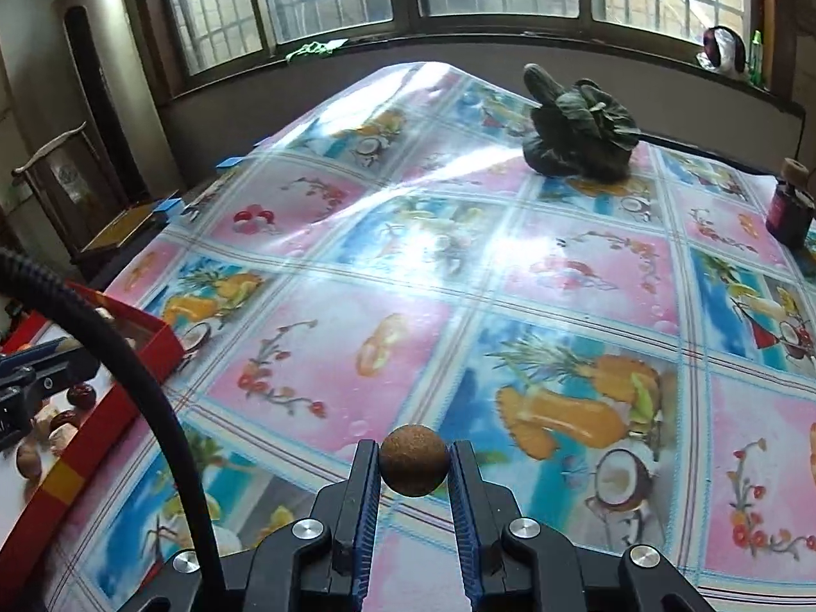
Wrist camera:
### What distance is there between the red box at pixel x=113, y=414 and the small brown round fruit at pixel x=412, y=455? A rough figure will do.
22 cm

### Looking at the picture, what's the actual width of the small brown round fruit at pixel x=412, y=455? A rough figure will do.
2 cm

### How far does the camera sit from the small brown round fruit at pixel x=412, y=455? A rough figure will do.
11 cm

